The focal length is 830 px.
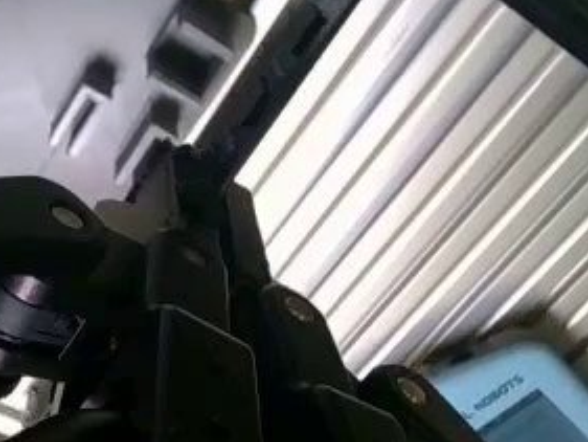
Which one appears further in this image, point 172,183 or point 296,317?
point 172,183

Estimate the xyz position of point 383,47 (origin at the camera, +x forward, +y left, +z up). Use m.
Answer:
(0.402, -0.041, 0.082)

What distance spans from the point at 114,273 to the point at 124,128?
29.5 centimetres

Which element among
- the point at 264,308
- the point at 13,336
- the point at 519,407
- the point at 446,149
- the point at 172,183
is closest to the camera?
the point at 13,336

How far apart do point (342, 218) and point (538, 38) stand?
127 mm

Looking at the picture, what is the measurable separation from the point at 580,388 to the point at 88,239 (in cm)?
42.2

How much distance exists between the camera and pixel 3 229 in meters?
0.097

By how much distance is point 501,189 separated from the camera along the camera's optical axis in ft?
1.471

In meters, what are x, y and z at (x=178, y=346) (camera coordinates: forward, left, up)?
(0.091, 0.013, -0.014)

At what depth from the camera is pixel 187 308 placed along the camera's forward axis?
0.109 m

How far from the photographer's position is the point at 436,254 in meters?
0.462

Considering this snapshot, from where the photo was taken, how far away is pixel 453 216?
45.4cm

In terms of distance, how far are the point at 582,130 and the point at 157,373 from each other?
0.392m

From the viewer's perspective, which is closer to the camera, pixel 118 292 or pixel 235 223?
pixel 118 292

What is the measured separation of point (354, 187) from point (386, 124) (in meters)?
0.036

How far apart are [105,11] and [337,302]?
0.669 feet

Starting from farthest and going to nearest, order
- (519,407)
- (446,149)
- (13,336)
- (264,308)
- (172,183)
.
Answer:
(519,407) → (446,149) → (172,183) → (264,308) → (13,336)

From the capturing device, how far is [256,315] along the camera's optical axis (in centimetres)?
12.4

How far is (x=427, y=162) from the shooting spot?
434 millimetres

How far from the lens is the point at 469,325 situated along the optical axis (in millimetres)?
488

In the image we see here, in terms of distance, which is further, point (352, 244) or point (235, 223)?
point (352, 244)

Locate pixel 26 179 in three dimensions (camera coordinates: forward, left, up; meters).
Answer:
(0.109, 0.036, 0.006)

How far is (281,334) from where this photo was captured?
0.119 meters
